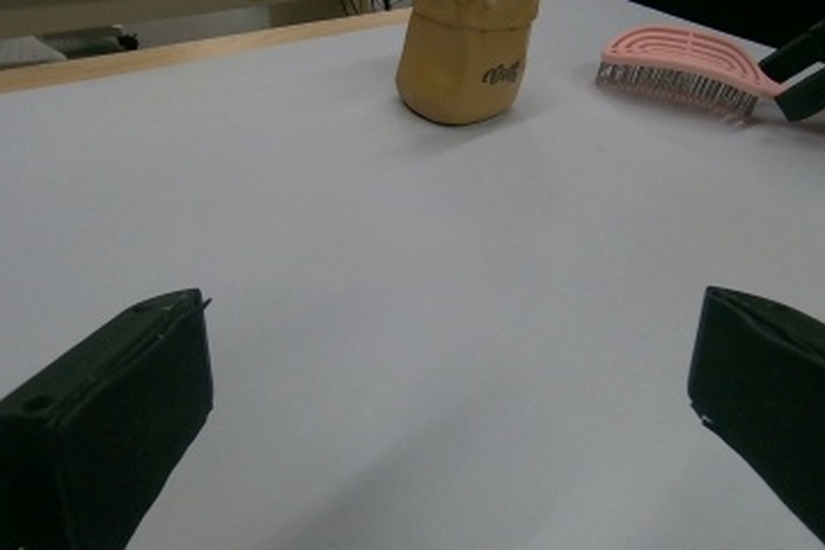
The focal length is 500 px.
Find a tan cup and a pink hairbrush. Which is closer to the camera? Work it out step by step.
Tan cup: at (466, 44), depth ≈ 28.6 cm
Pink hairbrush: at (674, 63), depth ≈ 36.1 cm
Compare the depths: 28.6 < 36.1
Answer: tan cup
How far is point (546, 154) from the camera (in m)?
0.307
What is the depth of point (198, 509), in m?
0.139
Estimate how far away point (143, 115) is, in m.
0.302
